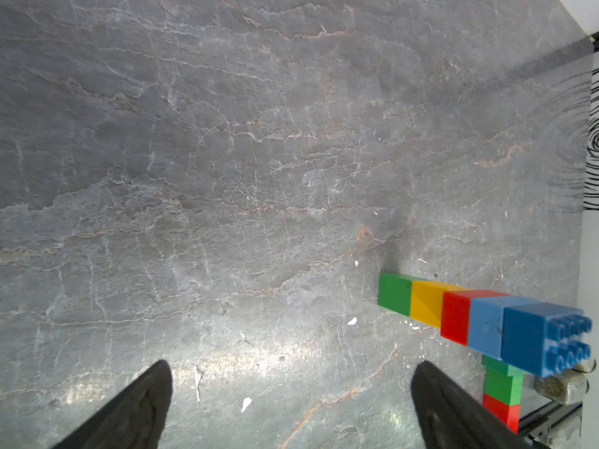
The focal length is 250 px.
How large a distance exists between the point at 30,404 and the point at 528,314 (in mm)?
287

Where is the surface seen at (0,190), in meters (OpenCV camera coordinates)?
(-0.158, -0.017, 0.128)

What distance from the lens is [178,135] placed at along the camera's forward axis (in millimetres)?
169

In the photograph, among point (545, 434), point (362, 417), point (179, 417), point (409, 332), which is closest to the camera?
point (179, 417)

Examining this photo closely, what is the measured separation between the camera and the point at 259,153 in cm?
19.7

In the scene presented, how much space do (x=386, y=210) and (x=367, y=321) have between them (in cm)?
11.0

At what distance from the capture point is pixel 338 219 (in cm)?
23.7

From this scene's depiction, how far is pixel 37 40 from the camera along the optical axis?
13.5 centimetres

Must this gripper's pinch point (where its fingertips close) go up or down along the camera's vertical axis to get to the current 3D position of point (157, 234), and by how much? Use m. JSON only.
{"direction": "up", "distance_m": 0.045}

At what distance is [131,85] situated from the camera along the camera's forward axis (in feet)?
0.512

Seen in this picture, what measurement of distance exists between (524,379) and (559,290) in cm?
19.3

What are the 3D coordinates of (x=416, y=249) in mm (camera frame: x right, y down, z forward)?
(134, 28, 292)

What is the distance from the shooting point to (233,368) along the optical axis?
0.622 ft

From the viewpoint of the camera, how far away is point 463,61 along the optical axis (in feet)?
1.087

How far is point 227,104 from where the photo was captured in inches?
7.30

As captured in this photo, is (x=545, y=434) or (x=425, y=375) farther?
(x=545, y=434)

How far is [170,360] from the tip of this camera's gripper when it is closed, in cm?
11.9

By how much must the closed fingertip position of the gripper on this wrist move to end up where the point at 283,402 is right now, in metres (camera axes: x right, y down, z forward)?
(-0.011, 0.090, 0.117)

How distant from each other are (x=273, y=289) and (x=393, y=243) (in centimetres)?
14.4

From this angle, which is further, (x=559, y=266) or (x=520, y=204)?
(x=559, y=266)

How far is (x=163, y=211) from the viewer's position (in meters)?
0.165

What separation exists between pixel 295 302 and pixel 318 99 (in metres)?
0.168

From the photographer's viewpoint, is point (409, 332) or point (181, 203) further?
point (409, 332)

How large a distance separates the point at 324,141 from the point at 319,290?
0.412 ft

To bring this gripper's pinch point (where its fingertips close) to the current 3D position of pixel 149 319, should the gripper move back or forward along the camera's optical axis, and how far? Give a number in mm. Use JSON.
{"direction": "forward", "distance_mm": 67}

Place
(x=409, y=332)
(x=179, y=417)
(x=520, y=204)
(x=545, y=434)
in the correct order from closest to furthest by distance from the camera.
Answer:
(x=179, y=417)
(x=409, y=332)
(x=520, y=204)
(x=545, y=434)

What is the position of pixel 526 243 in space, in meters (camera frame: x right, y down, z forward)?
(0.382, 0.031, 0.431)
